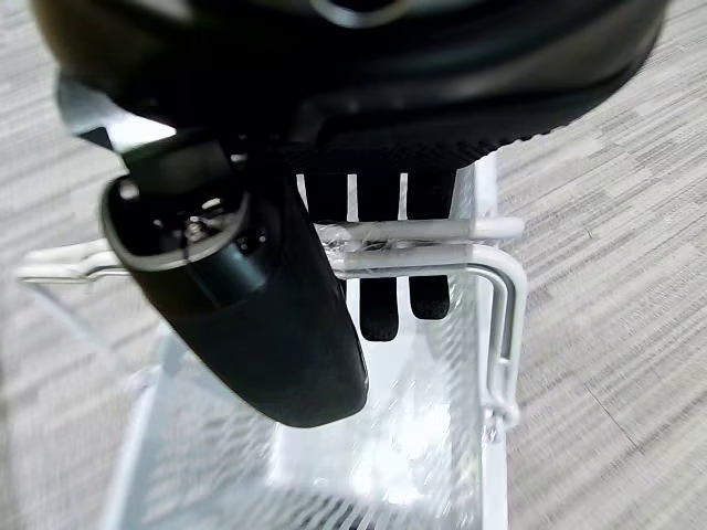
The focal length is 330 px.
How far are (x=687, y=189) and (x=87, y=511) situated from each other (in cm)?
130.0

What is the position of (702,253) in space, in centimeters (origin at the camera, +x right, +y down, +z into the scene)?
(69.1, -4.4, 65.1)

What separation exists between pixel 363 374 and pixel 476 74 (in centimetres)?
7.7

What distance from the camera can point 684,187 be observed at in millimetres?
723

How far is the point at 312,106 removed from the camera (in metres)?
0.051

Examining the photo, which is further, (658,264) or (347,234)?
(658,264)

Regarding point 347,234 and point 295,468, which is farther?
point 295,468

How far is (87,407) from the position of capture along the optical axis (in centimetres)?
59.7

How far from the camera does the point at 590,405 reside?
546 millimetres

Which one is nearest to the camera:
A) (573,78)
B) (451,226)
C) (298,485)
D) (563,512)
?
(573,78)

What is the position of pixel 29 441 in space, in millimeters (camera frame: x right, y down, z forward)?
(-566, 290, 576)

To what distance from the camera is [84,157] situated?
0.876 meters

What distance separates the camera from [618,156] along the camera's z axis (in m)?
0.769

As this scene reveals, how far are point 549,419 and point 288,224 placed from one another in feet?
2.078

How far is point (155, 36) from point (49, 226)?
1.013 meters

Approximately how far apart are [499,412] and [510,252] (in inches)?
23.75

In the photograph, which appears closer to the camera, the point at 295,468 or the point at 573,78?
the point at 573,78

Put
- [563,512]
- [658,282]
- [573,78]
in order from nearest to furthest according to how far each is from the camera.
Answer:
1. [573,78]
2. [563,512]
3. [658,282]

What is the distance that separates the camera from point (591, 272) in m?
0.647

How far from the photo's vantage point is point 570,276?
64.6 cm

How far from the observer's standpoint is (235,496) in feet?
1.046

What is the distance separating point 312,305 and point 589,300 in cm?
71.5

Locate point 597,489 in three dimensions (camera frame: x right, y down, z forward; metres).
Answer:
(0.367, 0.321, 0.497)
